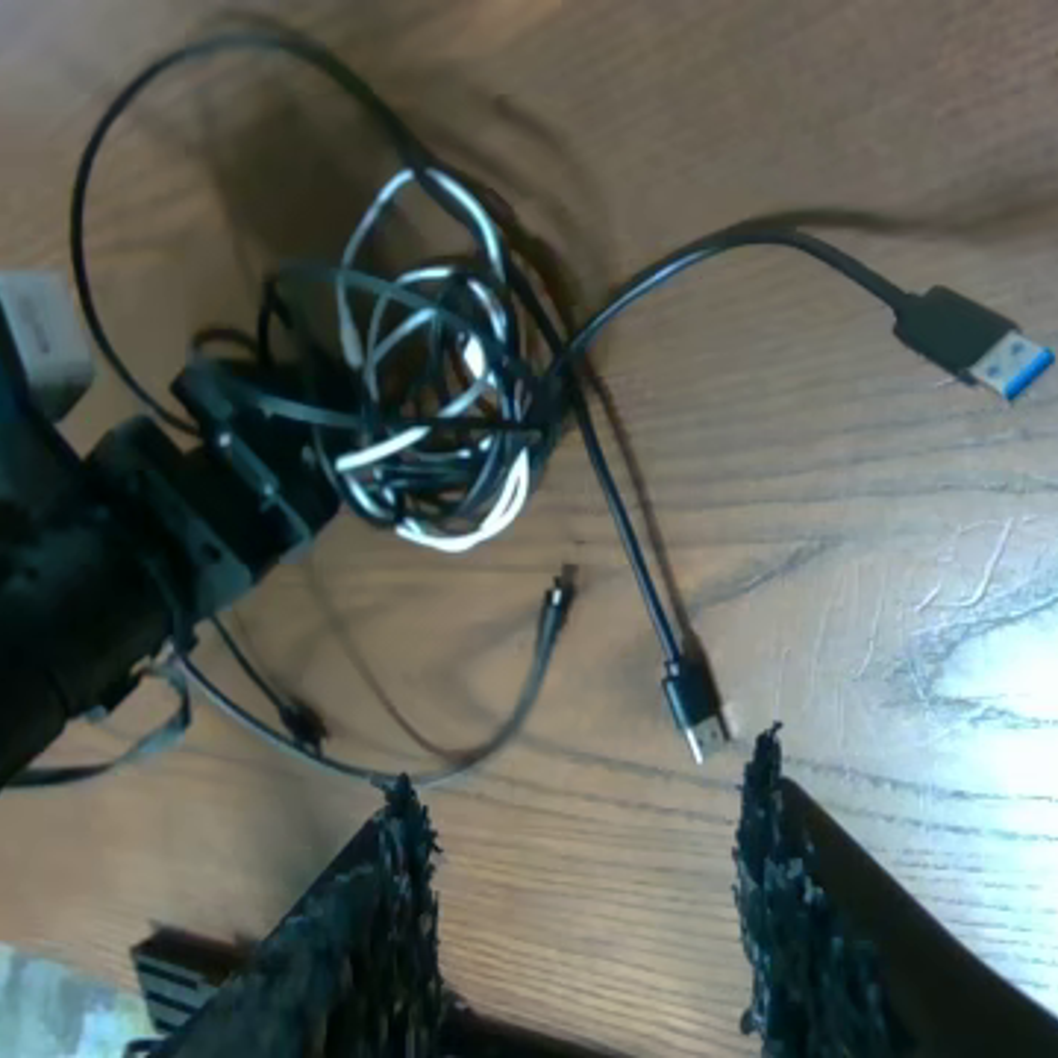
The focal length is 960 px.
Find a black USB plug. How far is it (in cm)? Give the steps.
Location: (950, 327)
Endpoints: (903, 303), (1033, 377)
Size in the image = sqrt((1033 - 903)^2 + (377 - 303)^2) = 150 px
Actual size ≈ 3.7 cm
Depth = focal length * actual size / size in the image = 960 * 3.7 / 150 = 23.7 cm
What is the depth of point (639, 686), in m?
0.336
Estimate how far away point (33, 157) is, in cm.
50.9
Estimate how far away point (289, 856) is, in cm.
50.8
